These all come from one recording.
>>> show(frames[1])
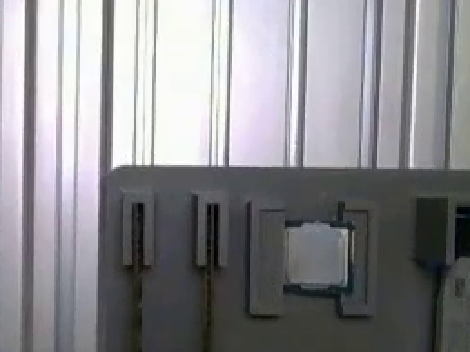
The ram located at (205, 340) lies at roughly 15 inches from the camera.
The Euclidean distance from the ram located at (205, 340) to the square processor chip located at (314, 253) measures 3 inches.
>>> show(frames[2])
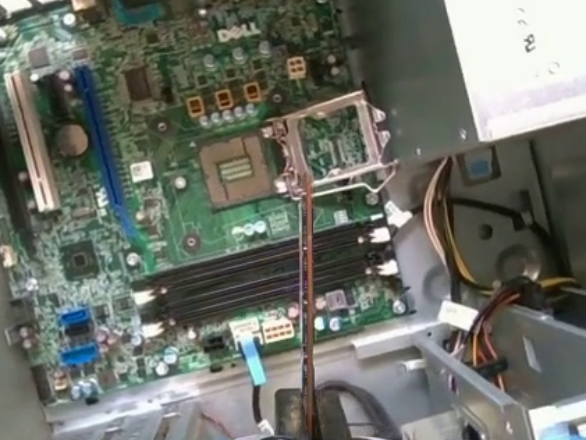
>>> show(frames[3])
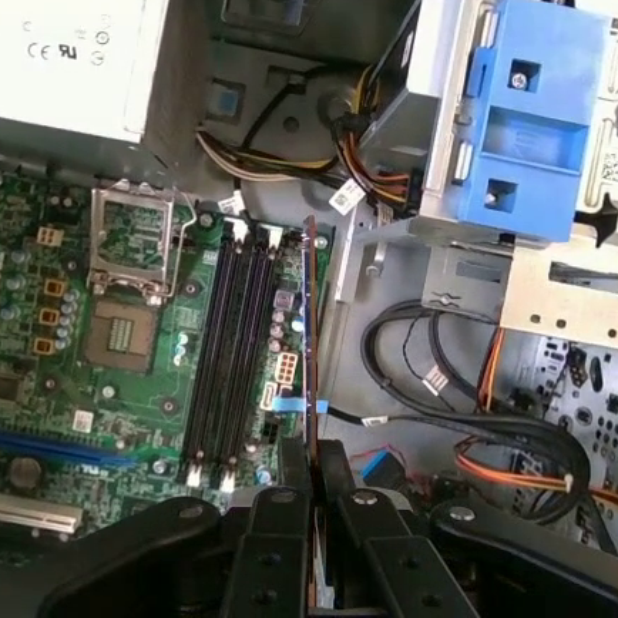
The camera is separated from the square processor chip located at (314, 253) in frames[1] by 14 inches.
